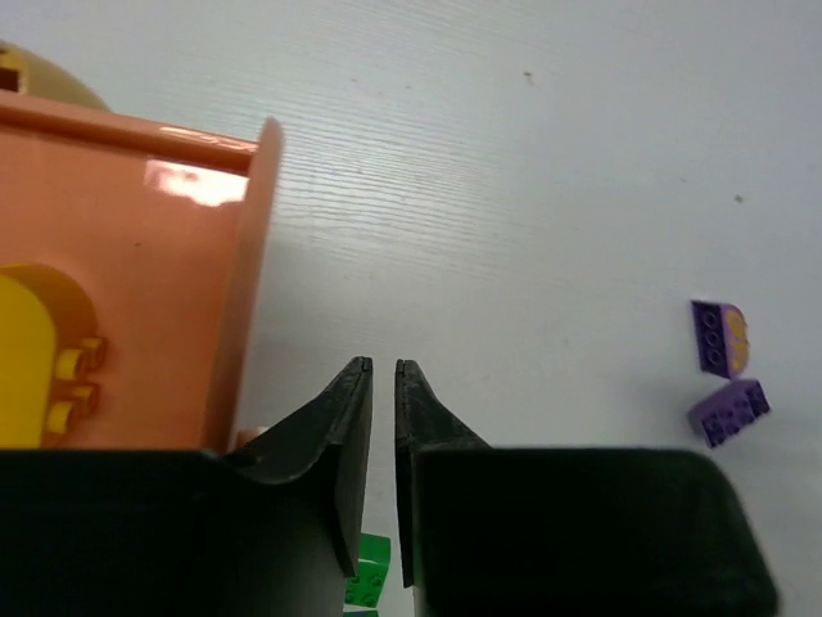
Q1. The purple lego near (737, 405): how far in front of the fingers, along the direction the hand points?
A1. 12 cm

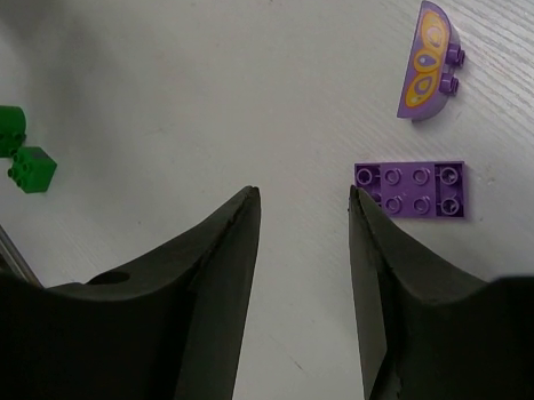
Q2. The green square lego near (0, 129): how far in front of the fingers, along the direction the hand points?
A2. 19 cm

